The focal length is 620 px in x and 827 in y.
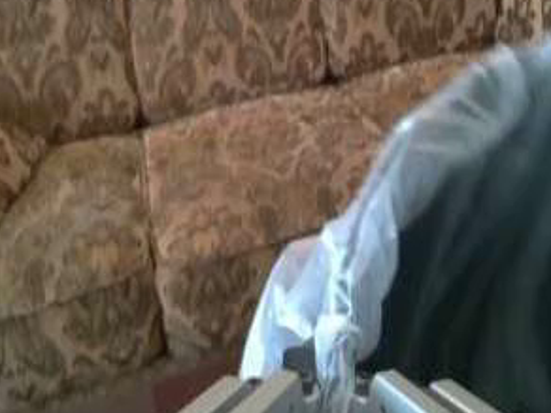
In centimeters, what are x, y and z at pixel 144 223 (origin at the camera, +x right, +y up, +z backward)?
(-26.7, -2.4, -126.2)

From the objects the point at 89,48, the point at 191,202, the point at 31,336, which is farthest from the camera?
the point at 89,48

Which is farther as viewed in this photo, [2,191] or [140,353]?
[2,191]

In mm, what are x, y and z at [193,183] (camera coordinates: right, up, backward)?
(-178, 39, -1336)

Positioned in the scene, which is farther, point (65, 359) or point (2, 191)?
point (2, 191)

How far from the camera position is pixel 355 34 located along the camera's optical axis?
173.1 cm

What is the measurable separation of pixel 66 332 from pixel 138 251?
0.167 metres

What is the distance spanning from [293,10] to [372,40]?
239mm

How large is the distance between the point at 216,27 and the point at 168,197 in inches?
19.02

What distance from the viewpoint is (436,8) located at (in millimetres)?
1757

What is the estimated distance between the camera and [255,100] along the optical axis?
1.689 m

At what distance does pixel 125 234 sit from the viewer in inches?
48.00

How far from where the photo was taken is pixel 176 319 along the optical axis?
1.182 meters

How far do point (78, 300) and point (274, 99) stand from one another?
732 mm

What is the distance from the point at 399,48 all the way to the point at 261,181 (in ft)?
2.248

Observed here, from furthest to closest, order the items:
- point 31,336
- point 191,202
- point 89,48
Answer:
point 89,48, point 191,202, point 31,336

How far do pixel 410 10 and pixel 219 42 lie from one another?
55.5cm

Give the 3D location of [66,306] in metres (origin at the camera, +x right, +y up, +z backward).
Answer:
(-0.376, -0.133, -1.125)

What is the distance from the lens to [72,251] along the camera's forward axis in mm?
1173

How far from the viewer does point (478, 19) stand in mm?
1793

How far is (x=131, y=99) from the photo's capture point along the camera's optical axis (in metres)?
1.644

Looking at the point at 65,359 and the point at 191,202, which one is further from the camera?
the point at 191,202

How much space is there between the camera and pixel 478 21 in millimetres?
1795
